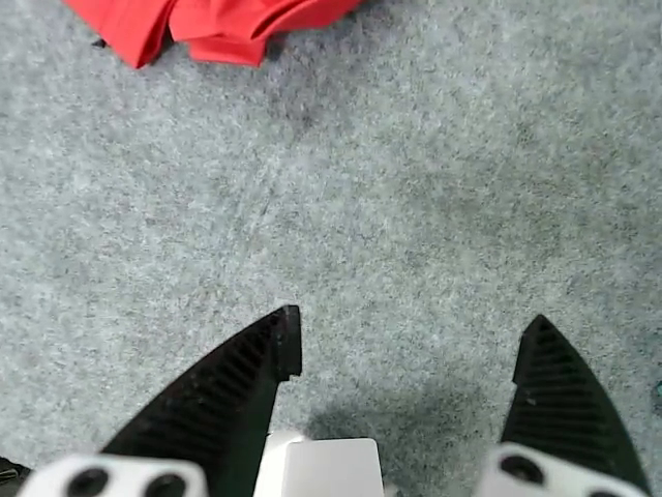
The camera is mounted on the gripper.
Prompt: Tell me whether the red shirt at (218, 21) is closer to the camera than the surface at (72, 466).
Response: no

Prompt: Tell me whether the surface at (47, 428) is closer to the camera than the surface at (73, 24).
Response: no

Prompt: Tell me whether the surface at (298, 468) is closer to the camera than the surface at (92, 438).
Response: yes

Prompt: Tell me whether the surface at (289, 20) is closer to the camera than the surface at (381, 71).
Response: yes

